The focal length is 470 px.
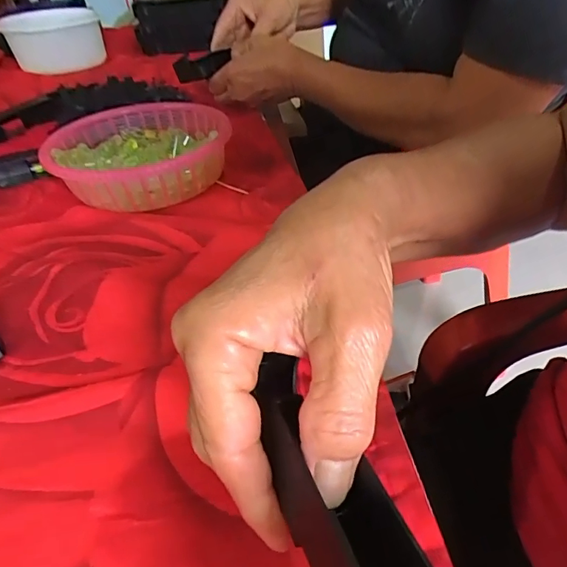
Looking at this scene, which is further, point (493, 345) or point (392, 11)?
point (392, 11)

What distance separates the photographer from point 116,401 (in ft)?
0.873

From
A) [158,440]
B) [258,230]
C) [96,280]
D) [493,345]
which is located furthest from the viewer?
[258,230]

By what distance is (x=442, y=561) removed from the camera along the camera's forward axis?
176 millimetres

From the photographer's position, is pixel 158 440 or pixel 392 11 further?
pixel 392 11

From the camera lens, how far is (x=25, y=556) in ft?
0.675

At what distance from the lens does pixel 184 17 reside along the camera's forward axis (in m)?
0.918

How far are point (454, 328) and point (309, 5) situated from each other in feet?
1.801

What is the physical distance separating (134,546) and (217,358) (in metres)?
0.108

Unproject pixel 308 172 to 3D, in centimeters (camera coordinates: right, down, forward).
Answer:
(3.8, -14.9, 66.5)

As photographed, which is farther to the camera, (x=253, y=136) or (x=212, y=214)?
(x=253, y=136)

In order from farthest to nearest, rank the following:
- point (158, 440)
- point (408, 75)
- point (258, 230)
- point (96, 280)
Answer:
point (408, 75), point (258, 230), point (96, 280), point (158, 440)

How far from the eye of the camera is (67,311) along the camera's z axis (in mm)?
346

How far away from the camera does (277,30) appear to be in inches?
26.57

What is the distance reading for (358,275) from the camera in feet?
0.524

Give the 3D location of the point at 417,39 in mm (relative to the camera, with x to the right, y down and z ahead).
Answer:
(145, -255, 515)

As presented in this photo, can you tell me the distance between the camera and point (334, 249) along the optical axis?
0.537 ft

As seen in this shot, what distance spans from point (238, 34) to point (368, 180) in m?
0.569

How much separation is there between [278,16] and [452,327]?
0.534 m

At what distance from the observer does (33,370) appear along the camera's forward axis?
301mm

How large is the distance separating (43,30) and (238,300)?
0.830 m

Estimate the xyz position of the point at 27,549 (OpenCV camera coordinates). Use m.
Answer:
(-0.111, 0.118, 0.209)

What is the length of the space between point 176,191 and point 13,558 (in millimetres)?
313
